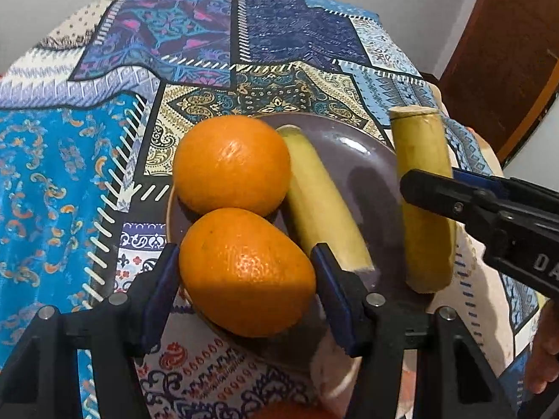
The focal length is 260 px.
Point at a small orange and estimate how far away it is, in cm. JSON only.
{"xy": [229, 161], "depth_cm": 12.3}
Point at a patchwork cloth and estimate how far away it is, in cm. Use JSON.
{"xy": [41, 203], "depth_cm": 14.4}
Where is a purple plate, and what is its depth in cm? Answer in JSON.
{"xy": [359, 163], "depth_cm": 20.3}
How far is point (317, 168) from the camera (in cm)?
16.5
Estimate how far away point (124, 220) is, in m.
0.153
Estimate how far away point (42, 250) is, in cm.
13.2
